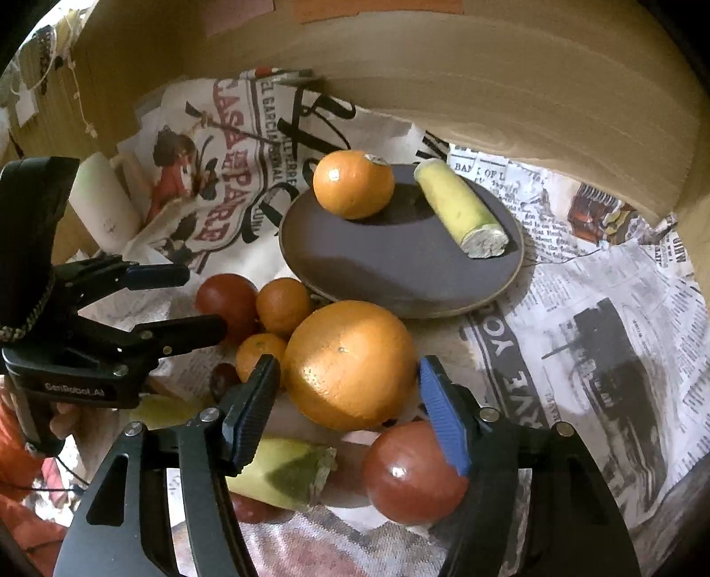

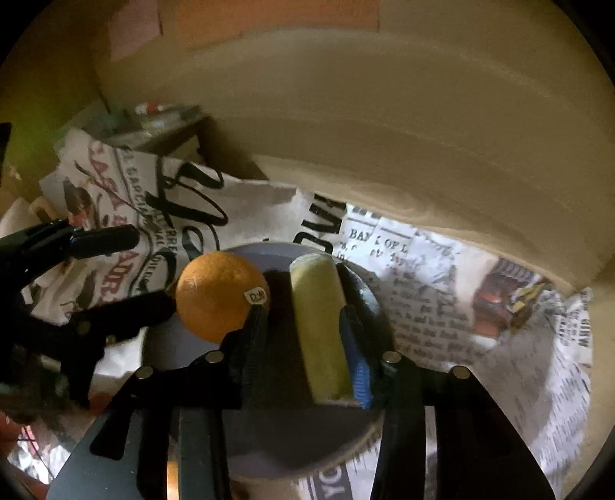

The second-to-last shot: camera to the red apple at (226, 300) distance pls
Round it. Approximately 15 cm
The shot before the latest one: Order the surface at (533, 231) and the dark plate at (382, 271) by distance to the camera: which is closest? The dark plate at (382, 271)
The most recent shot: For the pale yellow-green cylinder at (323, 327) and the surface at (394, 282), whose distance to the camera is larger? The surface at (394, 282)
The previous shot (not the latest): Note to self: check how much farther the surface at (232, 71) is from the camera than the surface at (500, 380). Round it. Approximately 17 cm
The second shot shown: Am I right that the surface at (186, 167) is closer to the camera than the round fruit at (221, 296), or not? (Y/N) N
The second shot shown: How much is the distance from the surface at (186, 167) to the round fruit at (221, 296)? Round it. Approximately 11 cm
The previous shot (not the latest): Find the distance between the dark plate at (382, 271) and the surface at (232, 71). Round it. Approximately 42 cm
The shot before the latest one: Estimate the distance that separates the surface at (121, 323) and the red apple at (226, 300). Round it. Approximately 13 cm
